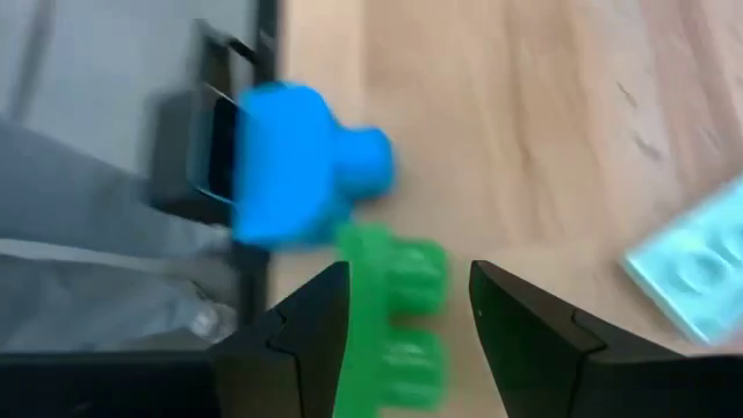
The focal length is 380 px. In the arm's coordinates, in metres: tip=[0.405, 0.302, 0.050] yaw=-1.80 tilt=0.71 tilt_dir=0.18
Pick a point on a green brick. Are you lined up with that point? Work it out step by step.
Green brick: at (392, 304)
Spot straight below the gripper: (421, 281)
Error right in the image ≈ -0.010 m
Error up in the image ≈ -0.007 m
Image right, in the arm's axes = (cos(yaw), sin(yaw)) = (cos(-1.80), sin(-1.80)) = (-0.227, -0.974)
Image up, in the arm's axes = (-sin(yaw), cos(yaw)) = (0.974, -0.227)
Move = error right × image right + error up × image up = -0.010 × (-0.227, -0.974) + (-0.007) × (0.974, -0.227) = (-0.005, 0.011) m
Target = tip + move = (0.405, 0.302) + (-0.005, 0.011) = (0.400, 0.313) m
Length of the move = √((-0.005)² + 0.011²) = 0.012 m
Lined up (within 0.02 m)? 0.012 < 0.02, so yes
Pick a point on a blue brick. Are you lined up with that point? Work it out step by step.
Blue brick: at (290, 163)
Spot straight below the gripper: (421, 281)
Error right in the image ≈ -0.045 m
Error up in the image ≈ 0.044 m
Image right, in the arm's axes = (cos(yaw), sin(yaw)) = (cos(-1.80), sin(-1.80)) = (-0.227, -0.974)
Image up, in the arm's axes = (-sin(yaw), cos(yaw)) = (0.974, -0.227)
Move = error right × image right + error up × image up = -0.045 × (-0.227, -0.974) + 0.044 × (0.974, -0.227) = (0.053, 0.034) m
Target = tip + move = (0.405, 0.302) + (0.053, 0.034) = (0.458, 0.336) m
Length of the move = √(0.053² + 0.034²) = 0.063 m
Lined up (within 0.02 m)? 0.063 ≥ 0.02, so no
